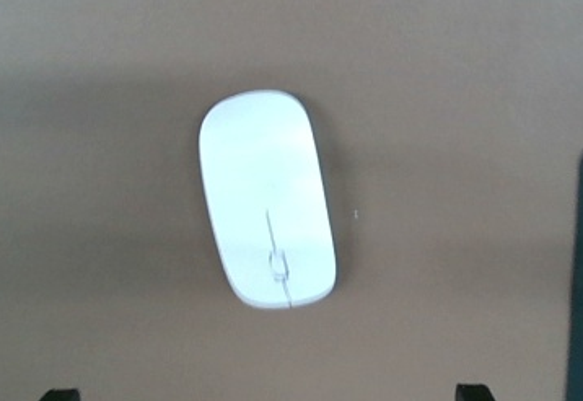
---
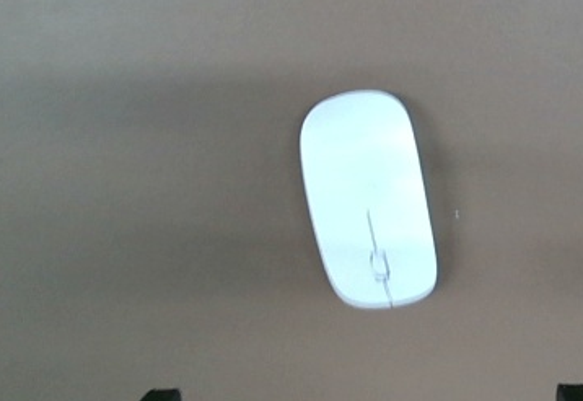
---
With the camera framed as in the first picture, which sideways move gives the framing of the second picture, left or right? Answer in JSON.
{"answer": "left"}

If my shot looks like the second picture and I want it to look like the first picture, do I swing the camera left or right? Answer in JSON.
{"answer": "right"}

